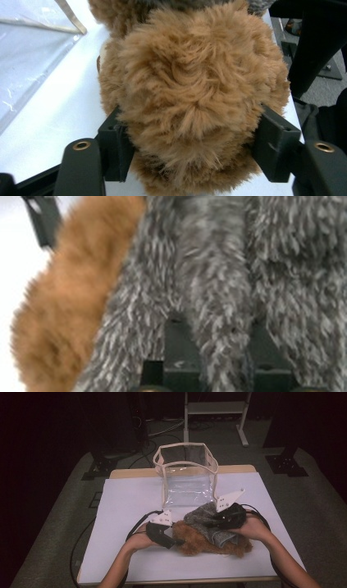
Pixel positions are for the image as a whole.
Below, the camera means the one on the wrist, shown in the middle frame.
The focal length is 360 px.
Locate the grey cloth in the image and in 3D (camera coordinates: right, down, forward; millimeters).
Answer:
(288,266), at (34, -8, 107)

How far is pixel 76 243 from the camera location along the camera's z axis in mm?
159

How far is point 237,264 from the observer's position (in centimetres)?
10.0

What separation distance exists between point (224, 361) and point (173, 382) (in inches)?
0.56

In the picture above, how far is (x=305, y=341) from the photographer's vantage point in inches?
3.89

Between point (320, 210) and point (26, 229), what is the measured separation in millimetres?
255

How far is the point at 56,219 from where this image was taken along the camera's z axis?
167mm

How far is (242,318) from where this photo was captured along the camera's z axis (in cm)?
9.2

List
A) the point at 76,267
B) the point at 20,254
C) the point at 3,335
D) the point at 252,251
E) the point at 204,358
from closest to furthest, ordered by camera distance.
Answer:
1. the point at 204,358
2. the point at 252,251
3. the point at 76,267
4. the point at 3,335
5. the point at 20,254

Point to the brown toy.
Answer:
[74, 307]

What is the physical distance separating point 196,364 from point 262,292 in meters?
0.039

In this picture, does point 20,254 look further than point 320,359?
Yes

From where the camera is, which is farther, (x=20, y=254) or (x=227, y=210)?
(x=20, y=254)

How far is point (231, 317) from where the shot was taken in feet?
0.297

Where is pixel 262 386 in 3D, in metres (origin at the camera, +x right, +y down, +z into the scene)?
(0.019, 0.020, 0.077)

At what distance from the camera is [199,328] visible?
9.1cm

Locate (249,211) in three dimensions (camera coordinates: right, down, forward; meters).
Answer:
(0.025, -0.027, 0.119)

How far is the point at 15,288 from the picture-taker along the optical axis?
0.873ft
